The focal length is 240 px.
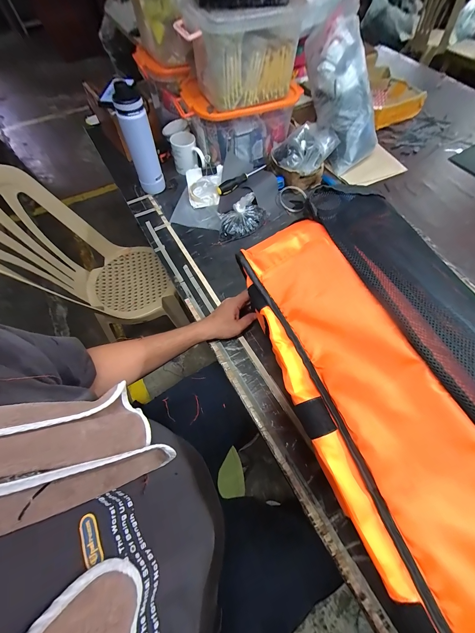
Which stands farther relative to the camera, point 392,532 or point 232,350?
point 232,350

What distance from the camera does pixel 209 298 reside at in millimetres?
633

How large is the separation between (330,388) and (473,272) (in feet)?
2.152

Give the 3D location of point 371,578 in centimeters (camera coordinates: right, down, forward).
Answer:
(21.0, 41.1, 37.8)

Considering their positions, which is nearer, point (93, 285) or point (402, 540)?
point (402, 540)

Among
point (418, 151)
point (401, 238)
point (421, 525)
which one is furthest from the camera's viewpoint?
point (418, 151)

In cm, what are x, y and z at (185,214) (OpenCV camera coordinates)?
(-16.2, -31.7, 74.5)

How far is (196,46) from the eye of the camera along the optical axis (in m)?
0.592

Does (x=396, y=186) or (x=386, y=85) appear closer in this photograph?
(x=396, y=186)

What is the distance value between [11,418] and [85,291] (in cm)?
93.2

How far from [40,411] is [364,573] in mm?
524

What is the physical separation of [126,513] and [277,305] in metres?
0.271

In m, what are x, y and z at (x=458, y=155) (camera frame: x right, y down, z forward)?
(0.773, -0.563, 0.846)

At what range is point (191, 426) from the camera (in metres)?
0.522

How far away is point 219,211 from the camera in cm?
73.4

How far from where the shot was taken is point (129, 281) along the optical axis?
1.038 meters

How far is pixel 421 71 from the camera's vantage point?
1092mm

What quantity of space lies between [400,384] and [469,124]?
51.48 inches

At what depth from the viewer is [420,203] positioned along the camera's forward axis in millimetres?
769

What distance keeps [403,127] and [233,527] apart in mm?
1415

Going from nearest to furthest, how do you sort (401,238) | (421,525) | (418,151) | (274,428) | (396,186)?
(421,525), (401,238), (274,428), (396,186), (418,151)

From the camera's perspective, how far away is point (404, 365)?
23.9 cm

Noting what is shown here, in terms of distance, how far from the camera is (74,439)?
0.205m
